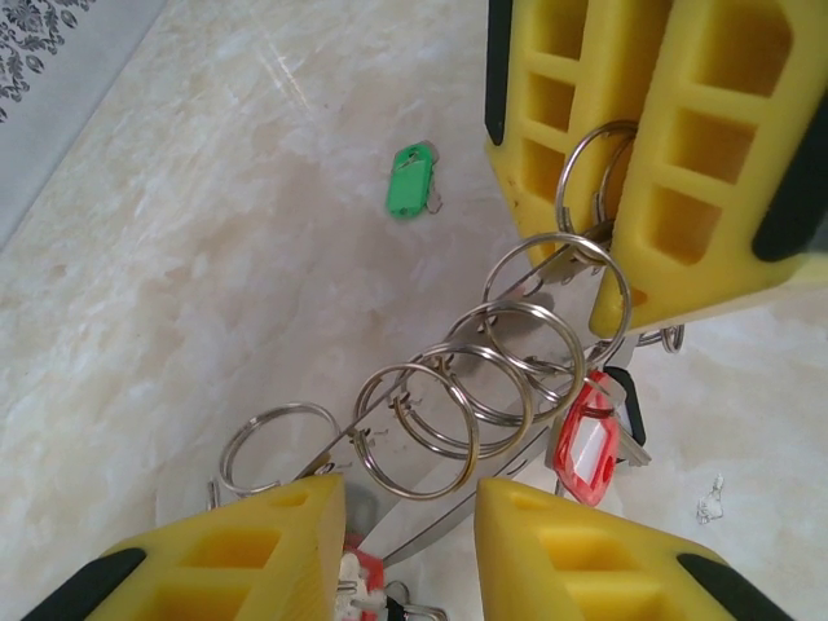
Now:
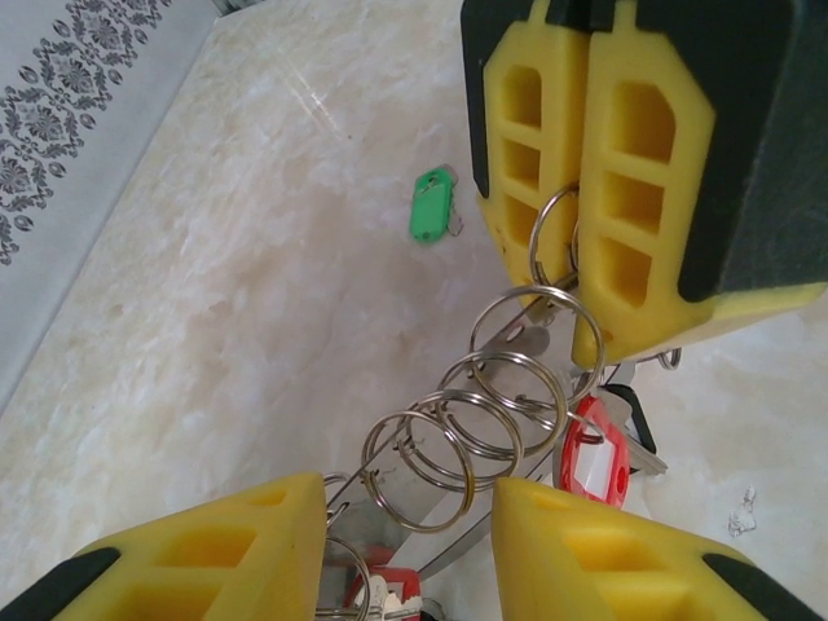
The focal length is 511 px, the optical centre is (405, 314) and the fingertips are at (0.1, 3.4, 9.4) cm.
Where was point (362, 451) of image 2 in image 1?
[354, 407]
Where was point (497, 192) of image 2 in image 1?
[514, 136]
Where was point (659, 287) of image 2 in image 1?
[725, 243]
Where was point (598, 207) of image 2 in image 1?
[658, 150]
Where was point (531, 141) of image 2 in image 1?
[564, 75]
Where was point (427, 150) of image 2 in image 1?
[408, 125]
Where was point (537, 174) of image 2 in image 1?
[568, 112]
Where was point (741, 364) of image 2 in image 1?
[716, 356]
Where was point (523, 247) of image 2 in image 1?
[540, 198]
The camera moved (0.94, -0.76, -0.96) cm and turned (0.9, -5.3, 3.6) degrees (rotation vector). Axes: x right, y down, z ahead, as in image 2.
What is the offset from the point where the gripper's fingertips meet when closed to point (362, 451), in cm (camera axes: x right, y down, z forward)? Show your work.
In image 1: (354, 407)
Lens distortion: small
Corrected for the turn = (354, 407) rotated by (-0.9, 5.3, -3.6) degrees = (407, 416)
Parallax in x = 407 - 362 = 45 px
Pixels from centre = 407 - 405 = 2 px
Depth = (focal length · move right - pixels from centre · move ahead) / parallax = (511 · 0.94 - 2 · (-0.96)) / 45 = (480.34 - (-1.92)) / 45 = 482.26 / 45 = 10.7 cm
Right of the camera = (x - centre x) · depth / focal length = (362 - 405) · 10.7 / 511 = -0.9 cm
Down from the camera = (y - centre y) · depth / focal length = (451 - 314) · 10.7 / 511 = 2.9 cm
From the fingertips = (right, down, depth) - fingertips = (-0.9, 2.9, 10.7) - (0.1, 3.4, 9.4) = (-1.0, -0.5, 1.3) cm
Between the fingers? maybe
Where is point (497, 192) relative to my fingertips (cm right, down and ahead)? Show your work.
In image 1: (514, 136)
Lens distortion: small
Corrected for the turn = (514, 136) rotated by (-0.9, 5.3, -3.6) degrees = (552, 133)
Parallax in y = 133 - 192 = -59 px
Pixels from centre = 133 - 314 = -181 px
Depth = (focal length · move down - pixels from centre · move ahead) / parallax = (511 · (-0.76) - (-181) · (-0.96)) / (-59) = (-388.36 - 173.76) / (-59) = -562.12 / (-59) = 9.5 cm
Right of the camera = (x - centre x) · depth / focal length = (497 - 405) · 9.5 / 511 = 1.7 cm
Down from the camera = (y - centre y) · depth / focal length = (192 - 314) · 9.5 / 511 = -2.3 cm
From the fingertips = (right, down, depth) - fingertips = (1.7, -2.3, 9.5) - (0.1, 3.4, 9.4) = (1.6, -5.7, 0.1) cm
Between the fingers? no
